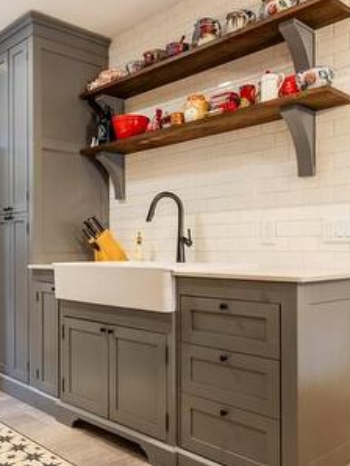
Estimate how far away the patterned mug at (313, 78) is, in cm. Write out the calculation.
Endpoints: (297, 81), (334, 73)
Actual size ≈ 17.1 cm
Size in pixels = √((334 - 297)² + (81 - 73)²) = 38 px
Focal length ≈ 490 px
Depth = focal length × actual size / size in pixels = 490 × 17.1 / 38 = 220.5 cm
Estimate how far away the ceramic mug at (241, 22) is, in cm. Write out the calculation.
Endpoints: (224, 25), (254, 13)
Actual size ≈ 16.7 cm
Size in pixels = √((254 - 224)² + (25 - 13)²) = 32 px
Depth = focal length × actual size / size in pixels = 490 × 16.7 / 32 = 255.7 cm
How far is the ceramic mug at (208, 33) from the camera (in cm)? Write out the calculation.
Endpoints: (192, 31), (221, 31)
Actual size ≈ 15.8 cm
Size in pixels = 221 - 192 = 29 px
Depth = focal length × actual size / size in pixels = 490 × 15.8 / 29 = 267.0 cm
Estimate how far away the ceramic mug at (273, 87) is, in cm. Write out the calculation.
Endpoints: (268, 72), (268, 101)
Actual size ≈ 14.2 cm
Size in pixels = 101 - 72 = 29 px
Depth = focal length × actual size / size in pixels = 490 × 14.2 / 29 = 239.9 cm
